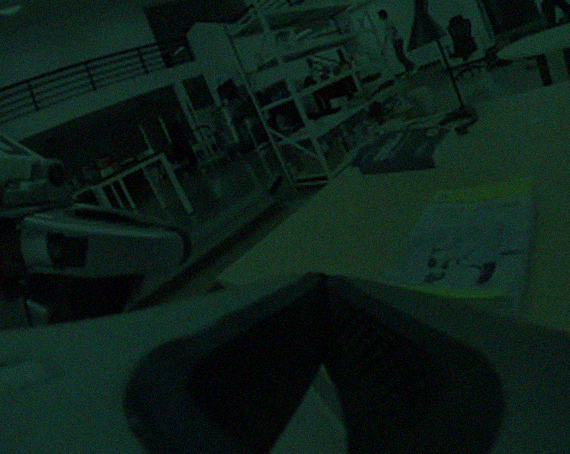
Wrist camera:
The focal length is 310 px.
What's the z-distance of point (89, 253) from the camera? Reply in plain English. The z-distance from the camera to point (89, 253) is 17.2 centimetres.
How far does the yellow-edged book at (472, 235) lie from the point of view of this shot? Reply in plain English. The camera is separated from the yellow-edged book at (472, 235) by 41.4 centimetres.
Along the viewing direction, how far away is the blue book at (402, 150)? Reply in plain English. Seen from the camera, the blue book at (402, 150) lies at a depth of 79.8 centimetres.
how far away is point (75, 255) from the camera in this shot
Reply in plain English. From where the picture was taken, point (75, 255) is about 17.1 centimetres away.
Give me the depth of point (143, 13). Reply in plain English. In this image, the depth of point (143, 13) is roughly 689.8 centimetres.
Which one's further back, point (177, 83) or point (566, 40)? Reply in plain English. Between point (177, 83) and point (566, 40), the one lying at greater depth is point (177, 83).
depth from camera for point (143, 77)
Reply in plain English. The camera depth at point (143, 77) is 720.9 centimetres.
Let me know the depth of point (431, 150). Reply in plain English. Relative to the camera, point (431, 150) sits at a depth of 71.4 centimetres.
